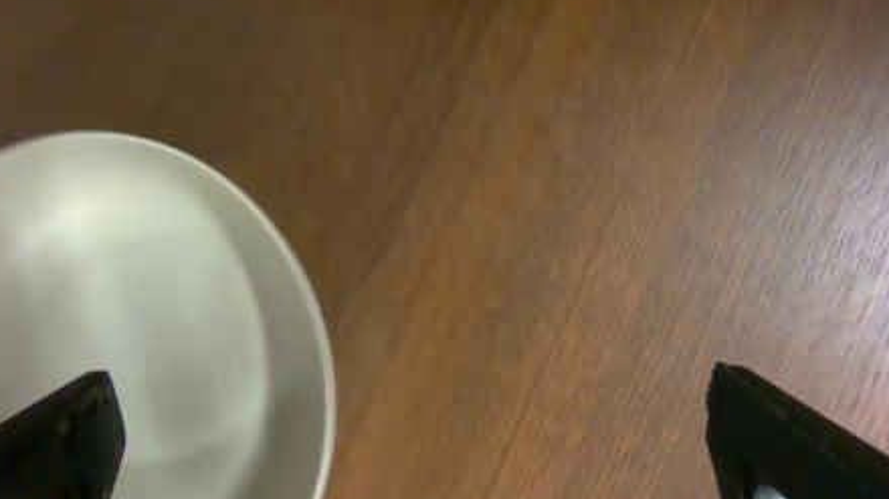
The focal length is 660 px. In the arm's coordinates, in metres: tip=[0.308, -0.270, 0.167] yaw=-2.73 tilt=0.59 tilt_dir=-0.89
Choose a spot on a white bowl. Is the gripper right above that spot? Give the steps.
White bowl: pixel (87, 259)
Where the gripper would land: (475, 313)
Offset right in the image ~ -0.176 m
Offset up in the image ~ 0.020 m
Image right, in the arm's axes = (cos(yaw), sin(yaw)) = (cos(-2.73), sin(-2.73)) = (-0.916, -0.400)
Image up, in the arm's axes = (-sin(yaw), cos(yaw)) = (0.400, -0.916)
Move = offset right * image right + offset up * image up = -0.176 * (-0.916, -0.400) + 0.020 * (0.400, -0.916) = (0.169, 0.052) m
Target = tip + move = (0.308, -0.270) + (0.169, 0.052) = (0.477, -0.218) m
Distance to move = sqrt(0.169**2 + 0.052**2) = 0.177 m
Lined up (within 0.02 m)? 0.177 >= 0.02, so no
